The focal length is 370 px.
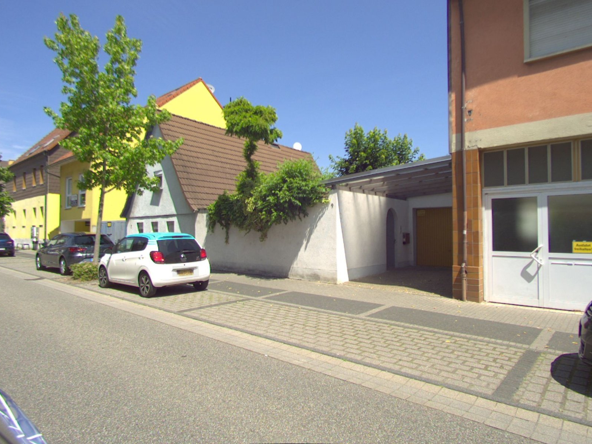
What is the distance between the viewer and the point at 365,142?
50.6 ft

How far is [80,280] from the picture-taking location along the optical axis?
11.3 metres

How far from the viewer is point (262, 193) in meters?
11.0

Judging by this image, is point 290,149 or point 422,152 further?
point 290,149

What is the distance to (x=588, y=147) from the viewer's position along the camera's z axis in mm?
6939

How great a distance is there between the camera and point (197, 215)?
14624 millimetres

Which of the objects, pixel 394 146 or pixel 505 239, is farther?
pixel 394 146

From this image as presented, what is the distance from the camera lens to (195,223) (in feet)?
48.6

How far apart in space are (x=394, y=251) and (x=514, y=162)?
19.7 feet

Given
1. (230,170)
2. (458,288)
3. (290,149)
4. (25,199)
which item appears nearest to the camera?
(458,288)

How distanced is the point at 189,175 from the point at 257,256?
221 inches

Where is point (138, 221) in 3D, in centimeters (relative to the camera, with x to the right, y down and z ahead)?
(-772, -1, 1807)

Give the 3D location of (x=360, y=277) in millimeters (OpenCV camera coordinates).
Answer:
(1910, 1613, 11005)

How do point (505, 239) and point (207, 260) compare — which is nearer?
point (505, 239)

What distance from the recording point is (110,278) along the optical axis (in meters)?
9.58

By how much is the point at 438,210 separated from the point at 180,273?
9476 millimetres

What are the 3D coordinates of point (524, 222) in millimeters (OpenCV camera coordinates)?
(4732, 3, 7648)

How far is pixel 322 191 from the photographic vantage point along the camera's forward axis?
1063 centimetres

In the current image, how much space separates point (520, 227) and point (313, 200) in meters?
5.16

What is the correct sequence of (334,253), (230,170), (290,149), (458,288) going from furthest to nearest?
(290,149)
(230,170)
(334,253)
(458,288)

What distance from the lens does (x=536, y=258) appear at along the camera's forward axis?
7453 mm

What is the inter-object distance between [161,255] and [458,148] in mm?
7069

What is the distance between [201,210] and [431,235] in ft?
28.9
